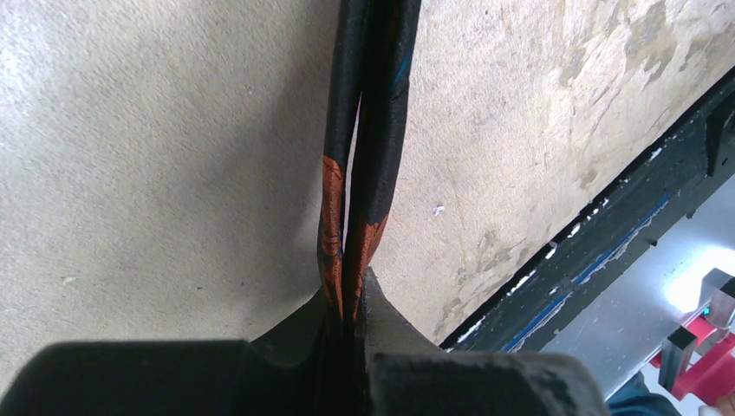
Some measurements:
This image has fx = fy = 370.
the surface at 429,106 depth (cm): 12.8
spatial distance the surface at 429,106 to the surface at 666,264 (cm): 37.7
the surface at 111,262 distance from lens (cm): 10.3
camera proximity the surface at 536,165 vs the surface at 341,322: surface at 341,322
